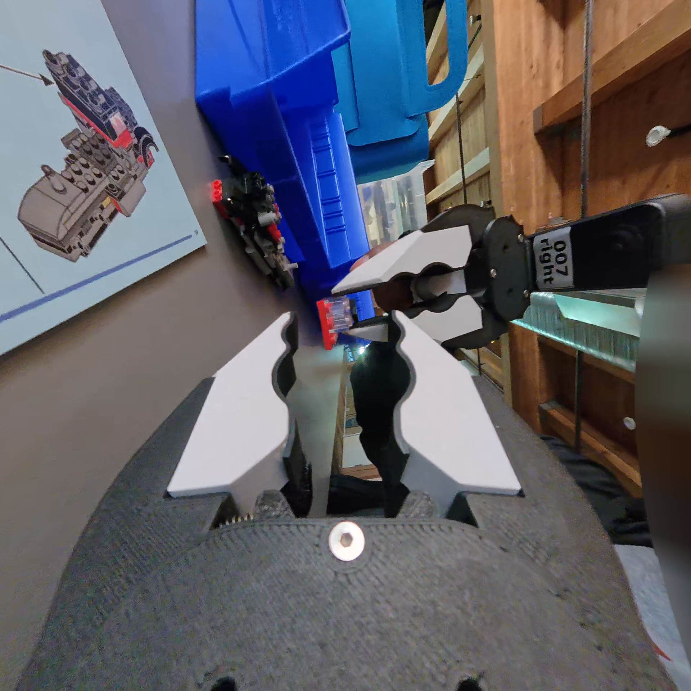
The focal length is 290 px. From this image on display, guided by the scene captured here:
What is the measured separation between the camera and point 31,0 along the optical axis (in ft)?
0.276

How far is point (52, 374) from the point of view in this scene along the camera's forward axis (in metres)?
0.072

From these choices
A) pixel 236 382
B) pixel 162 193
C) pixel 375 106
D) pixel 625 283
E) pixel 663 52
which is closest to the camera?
pixel 236 382

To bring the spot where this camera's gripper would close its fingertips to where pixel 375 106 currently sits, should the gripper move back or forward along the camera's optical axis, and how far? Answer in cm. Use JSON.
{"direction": "forward", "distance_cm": 34.6}

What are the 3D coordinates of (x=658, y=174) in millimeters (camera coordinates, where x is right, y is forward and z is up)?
(2518, 2330, 1376)

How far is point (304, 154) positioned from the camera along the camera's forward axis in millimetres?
406

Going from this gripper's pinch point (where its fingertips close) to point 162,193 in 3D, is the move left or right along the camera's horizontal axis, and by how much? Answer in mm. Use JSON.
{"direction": "left", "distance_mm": 81}

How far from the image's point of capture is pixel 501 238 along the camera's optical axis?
198mm

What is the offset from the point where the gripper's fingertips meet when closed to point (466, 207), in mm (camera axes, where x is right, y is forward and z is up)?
(77, 33, 72)

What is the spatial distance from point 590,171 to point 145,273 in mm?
4129

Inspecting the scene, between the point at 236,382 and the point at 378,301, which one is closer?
the point at 236,382

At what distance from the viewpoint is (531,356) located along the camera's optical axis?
395.2cm

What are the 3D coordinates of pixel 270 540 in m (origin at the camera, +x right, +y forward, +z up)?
(-0.013, 0.051, -0.034)

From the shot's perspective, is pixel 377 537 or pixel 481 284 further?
pixel 481 284

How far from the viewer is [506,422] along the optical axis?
3.04 inches

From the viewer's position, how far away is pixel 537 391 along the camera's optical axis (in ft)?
13.401

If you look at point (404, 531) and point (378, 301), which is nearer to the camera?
point (404, 531)

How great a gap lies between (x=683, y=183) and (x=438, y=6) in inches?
209.25

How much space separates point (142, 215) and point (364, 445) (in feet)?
1.301

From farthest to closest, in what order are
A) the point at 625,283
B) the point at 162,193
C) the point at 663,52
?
the point at 663,52 > the point at 625,283 > the point at 162,193

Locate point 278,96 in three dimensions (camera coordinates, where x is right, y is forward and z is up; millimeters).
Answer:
(-96, 417, 357)

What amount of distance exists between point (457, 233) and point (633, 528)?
0.389 meters

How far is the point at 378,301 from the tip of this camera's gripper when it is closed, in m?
0.121

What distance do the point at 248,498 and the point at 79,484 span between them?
4.6 centimetres

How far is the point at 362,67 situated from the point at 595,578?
0.659 metres

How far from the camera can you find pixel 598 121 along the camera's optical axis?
8.974ft

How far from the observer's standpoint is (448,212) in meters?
0.177
